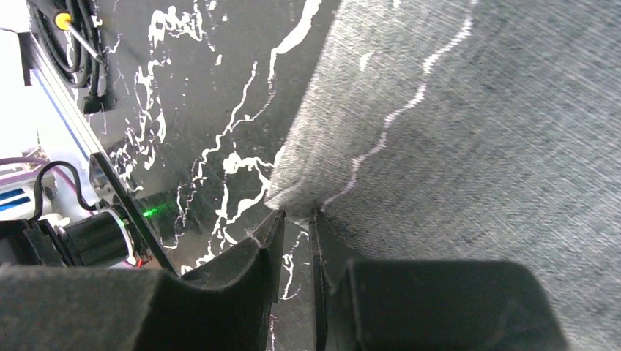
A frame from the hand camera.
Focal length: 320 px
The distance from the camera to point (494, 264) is 3.4 cm.
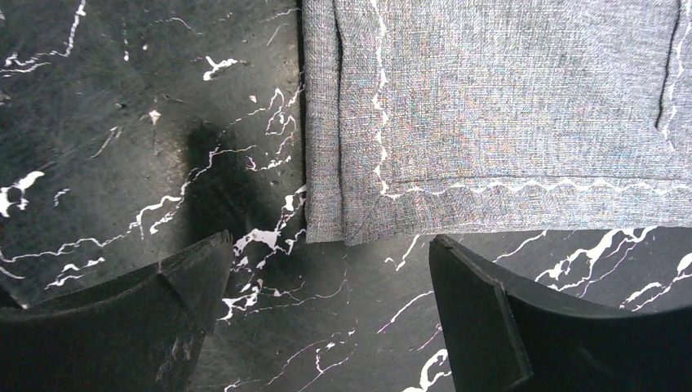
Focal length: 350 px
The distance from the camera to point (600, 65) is 19.0 cm.
